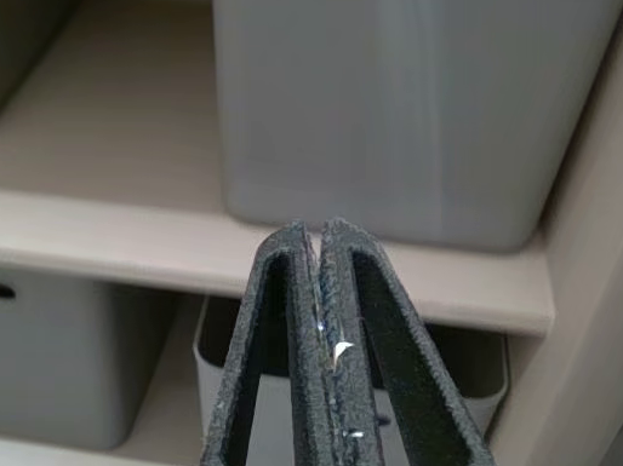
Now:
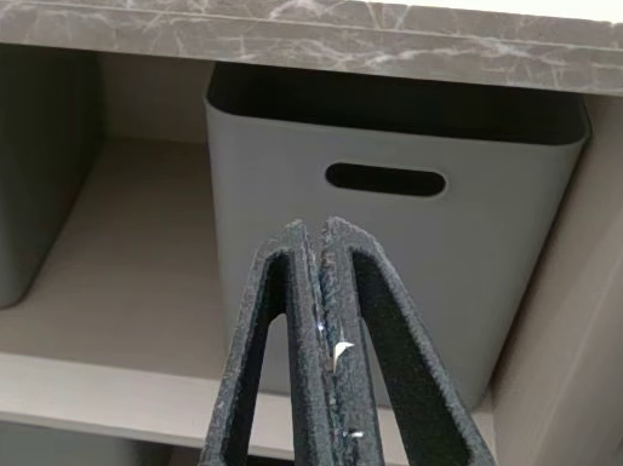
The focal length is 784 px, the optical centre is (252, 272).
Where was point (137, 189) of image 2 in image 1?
[121, 34]
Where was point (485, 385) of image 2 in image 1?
[540, 213]
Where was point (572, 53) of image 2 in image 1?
out of view
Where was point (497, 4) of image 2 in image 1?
out of view
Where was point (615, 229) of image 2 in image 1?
out of view
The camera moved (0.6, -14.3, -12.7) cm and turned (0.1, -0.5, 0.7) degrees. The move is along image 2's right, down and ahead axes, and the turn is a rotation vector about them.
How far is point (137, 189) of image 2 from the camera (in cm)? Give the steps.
In image 1: (121, 34)
Lens distortion: small
Corrected for the turn = (121, 34) rotated by (-0.1, 0.5, -0.7) degrees = (125, 37)
Shift in y = 37 − 189 = -152 px
Pixels from centre = 37 − 272 = -235 px
Depth = (focal length × move down − pixels from centre × move ahead) ÷ shift = (784 × (-14.3) − (-235) × (-12.7)) ÷ (-152) = (-11211.2 − 2984.5) ÷ (-152) = -14195.7 ÷ (-152) = 93.4 cm
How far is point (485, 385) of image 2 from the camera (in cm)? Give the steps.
In image 1: (540, 213)
Lens distortion: small
Corrected for the turn = (540, 213) rotated by (-0.1, 0.5, -0.7) degrees = (547, 211)
Shift in y = 211 − 385 = -174 px
Pixels from centre = 211 − 272 = -61 px
Depth = (focal length × move down − pixels from centre × move ahead) ÷ shift = (784 × (-14.3) − (-61) × (-12.7)) ÷ (-174) = (-11211.2 − 774.7) ÷ (-174) = -11985.9 ÷ (-174) = 68.9 cm
